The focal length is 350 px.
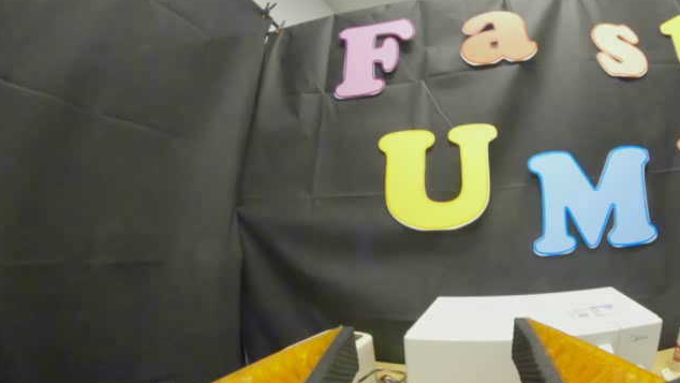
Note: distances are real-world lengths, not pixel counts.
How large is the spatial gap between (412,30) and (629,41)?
0.807m

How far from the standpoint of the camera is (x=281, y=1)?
210.0cm

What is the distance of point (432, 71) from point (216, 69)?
30.45 inches

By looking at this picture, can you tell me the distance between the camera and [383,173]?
100.8cm

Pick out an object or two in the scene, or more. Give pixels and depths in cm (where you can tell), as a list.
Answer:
- white microwave oven (490, 363): 45.5 cm
- white toaster (357, 356)

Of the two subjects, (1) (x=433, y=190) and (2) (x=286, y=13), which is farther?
(2) (x=286, y=13)

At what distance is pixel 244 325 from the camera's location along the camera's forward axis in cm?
109.5

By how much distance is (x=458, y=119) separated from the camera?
0.962 meters

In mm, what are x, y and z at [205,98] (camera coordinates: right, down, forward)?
(-477, -343, 1078)

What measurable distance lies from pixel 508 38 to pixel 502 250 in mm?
793

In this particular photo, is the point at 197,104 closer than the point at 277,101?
Yes

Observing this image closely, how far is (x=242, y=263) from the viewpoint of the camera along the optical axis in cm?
111.2

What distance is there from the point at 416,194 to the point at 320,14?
2332mm

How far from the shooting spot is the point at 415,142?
99.2 centimetres

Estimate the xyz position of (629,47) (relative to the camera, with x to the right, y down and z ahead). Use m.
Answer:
(0.946, -0.558, 0.752)

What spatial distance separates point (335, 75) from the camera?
120.4 centimetres

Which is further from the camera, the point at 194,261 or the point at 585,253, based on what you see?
the point at 194,261

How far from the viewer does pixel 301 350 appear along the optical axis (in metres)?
0.134
